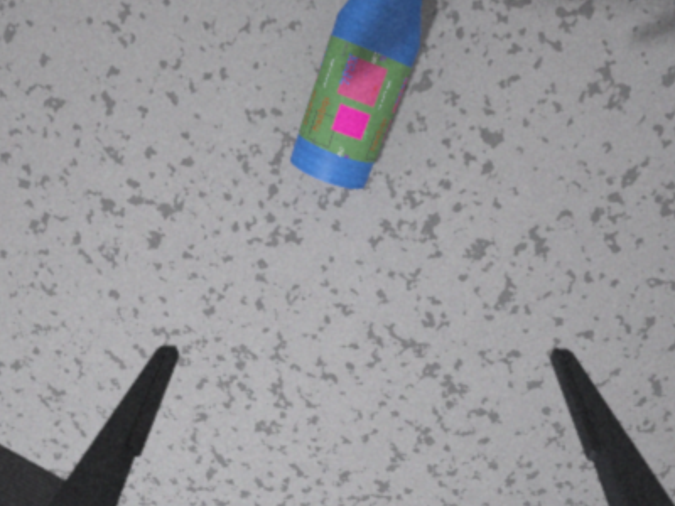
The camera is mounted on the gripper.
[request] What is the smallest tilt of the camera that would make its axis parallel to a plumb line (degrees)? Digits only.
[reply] 23
